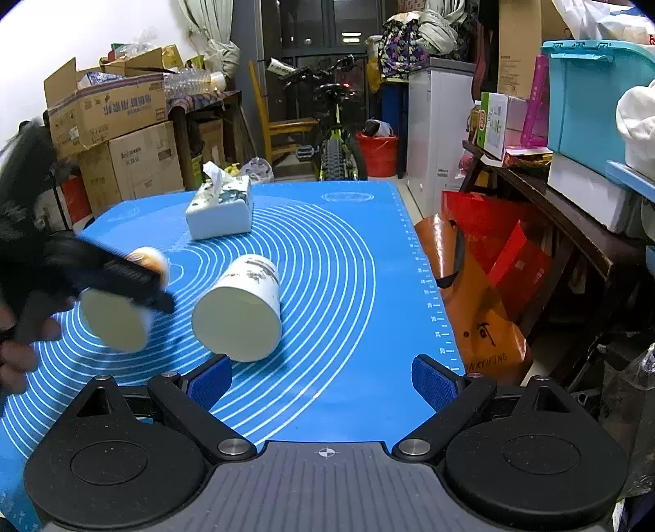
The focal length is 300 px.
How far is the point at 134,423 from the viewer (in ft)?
0.19

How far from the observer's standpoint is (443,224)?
0.64 m

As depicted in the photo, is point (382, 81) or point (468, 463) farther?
point (382, 81)

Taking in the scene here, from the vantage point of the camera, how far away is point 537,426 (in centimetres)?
5.4

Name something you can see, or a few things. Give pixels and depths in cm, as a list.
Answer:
- orange bag [482, 311]: 59.5 cm

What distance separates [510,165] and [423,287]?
643mm

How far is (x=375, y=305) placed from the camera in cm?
28.4

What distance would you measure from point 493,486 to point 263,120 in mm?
2147

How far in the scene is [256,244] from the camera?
1.301 ft

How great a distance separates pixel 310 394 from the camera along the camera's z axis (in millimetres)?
209

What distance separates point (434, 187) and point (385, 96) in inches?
41.15

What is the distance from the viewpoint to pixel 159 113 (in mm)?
1010

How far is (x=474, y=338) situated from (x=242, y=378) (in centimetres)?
48.6

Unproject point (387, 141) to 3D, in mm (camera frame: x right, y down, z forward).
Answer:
(421, -995, 1891)

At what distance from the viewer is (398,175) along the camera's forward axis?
203.3 cm

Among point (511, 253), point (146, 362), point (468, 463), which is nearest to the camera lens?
point (468, 463)

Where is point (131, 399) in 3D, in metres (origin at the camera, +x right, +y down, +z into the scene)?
(-0.060, 0.034, 0.076)

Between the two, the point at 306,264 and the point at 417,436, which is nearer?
the point at 417,436
